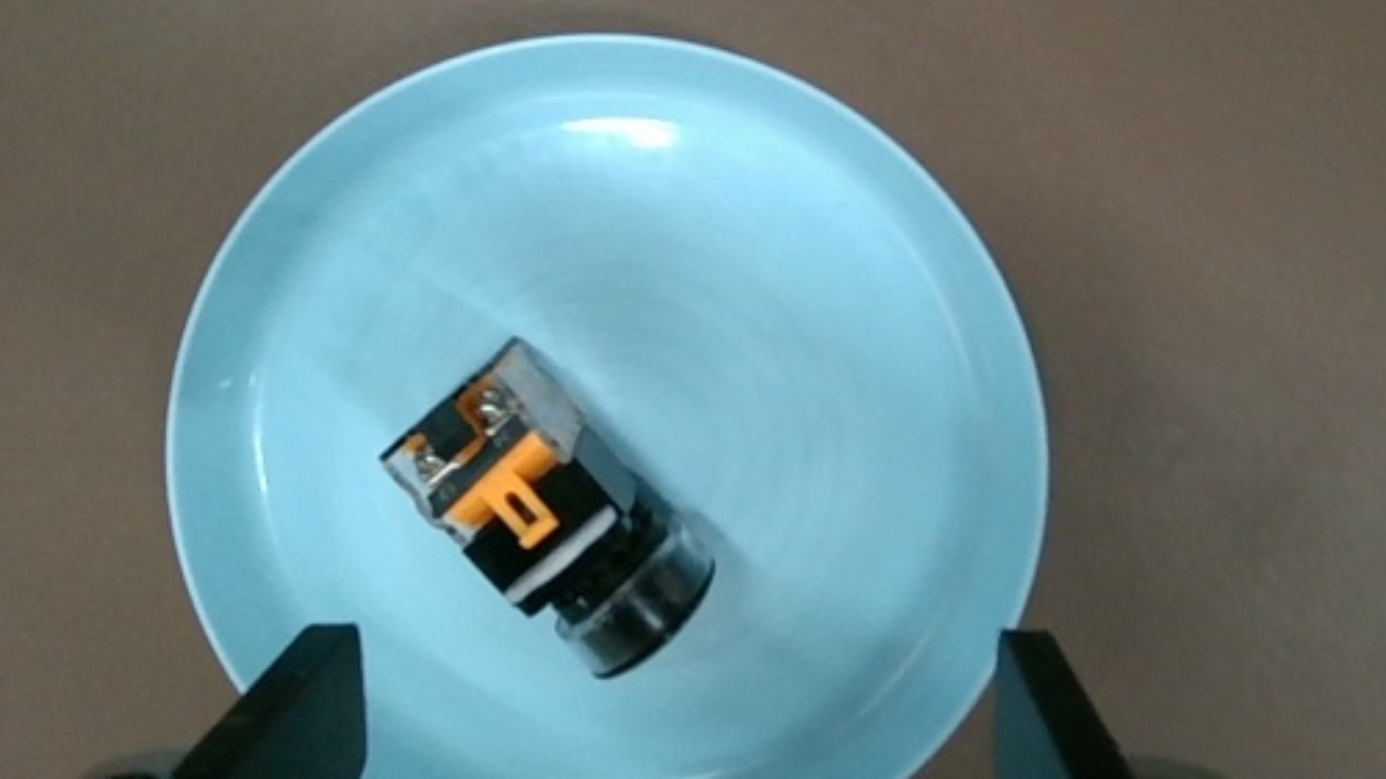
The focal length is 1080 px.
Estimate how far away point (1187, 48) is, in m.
0.235
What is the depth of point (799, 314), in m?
0.237
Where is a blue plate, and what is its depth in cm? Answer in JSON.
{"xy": [752, 289], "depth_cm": 23.7}
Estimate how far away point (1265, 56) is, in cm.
23.5
